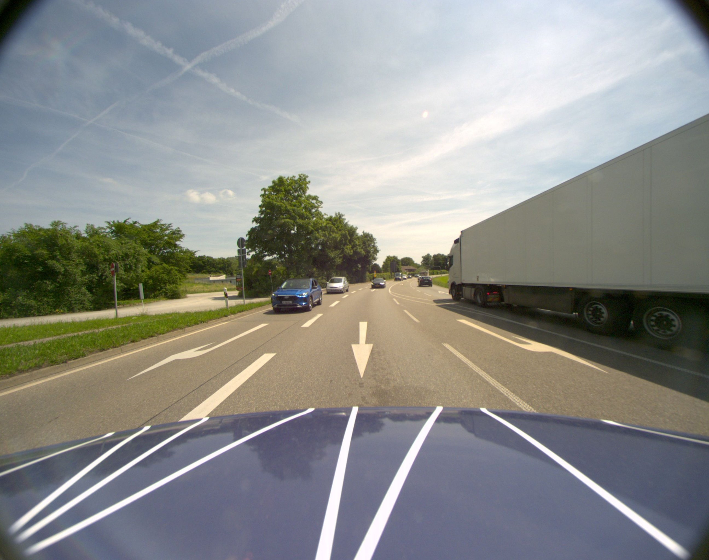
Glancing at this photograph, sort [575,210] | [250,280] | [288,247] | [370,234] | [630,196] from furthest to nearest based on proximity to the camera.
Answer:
[370,234]
[250,280]
[288,247]
[575,210]
[630,196]

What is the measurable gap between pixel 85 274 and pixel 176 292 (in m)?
12.8

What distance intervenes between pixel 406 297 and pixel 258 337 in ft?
44.5

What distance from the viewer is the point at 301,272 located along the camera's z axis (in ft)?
97.3

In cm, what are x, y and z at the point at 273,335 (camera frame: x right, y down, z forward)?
(-255, 162, 772)

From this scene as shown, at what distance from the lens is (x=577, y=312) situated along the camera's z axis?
254 inches

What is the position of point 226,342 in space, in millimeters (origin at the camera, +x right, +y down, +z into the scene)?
(-3617, 1674, 6945)

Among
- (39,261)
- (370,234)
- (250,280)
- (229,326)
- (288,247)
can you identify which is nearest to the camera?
(229,326)

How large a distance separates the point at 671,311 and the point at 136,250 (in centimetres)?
2764

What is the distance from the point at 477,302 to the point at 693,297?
26.7 ft

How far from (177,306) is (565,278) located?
23.7 meters

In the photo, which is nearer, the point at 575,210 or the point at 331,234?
the point at 575,210

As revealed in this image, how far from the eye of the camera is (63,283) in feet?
50.7

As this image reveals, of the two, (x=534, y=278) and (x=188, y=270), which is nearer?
(x=534, y=278)

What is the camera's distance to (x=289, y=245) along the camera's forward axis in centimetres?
2861

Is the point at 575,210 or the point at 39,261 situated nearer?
the point at 575,210

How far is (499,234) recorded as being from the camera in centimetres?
989

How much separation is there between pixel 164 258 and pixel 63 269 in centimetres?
1827

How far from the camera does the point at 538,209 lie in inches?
303

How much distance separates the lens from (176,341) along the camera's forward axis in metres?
7.33

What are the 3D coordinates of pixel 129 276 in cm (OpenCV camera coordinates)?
(-1825, -52, 2007)

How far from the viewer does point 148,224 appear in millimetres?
31417

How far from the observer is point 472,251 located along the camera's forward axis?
12294mm
